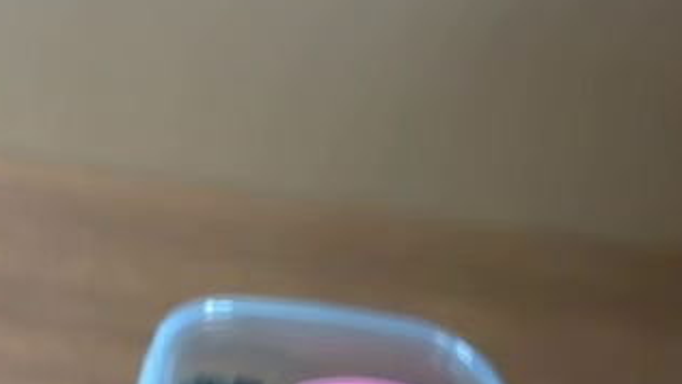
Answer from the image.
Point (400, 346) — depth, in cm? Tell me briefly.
Point (400, 346) appears at a camera distance of 35.4 centimeters.
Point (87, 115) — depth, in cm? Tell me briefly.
Point (87, 115) appears at a camera distance of 59.5 centimeters.
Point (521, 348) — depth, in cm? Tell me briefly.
Point (521, 348) appears at a camera distance of 50.6 centimeters.
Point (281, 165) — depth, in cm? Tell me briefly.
Point (281, 165) appears at a camera distance of 64.0 centimeters.
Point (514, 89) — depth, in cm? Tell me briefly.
Point (514, 89) appears at a camera distance of 64.1 centimeters.
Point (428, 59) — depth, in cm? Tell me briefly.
Point (428, 59) appears at a camera distance of 61.8 centimeters.
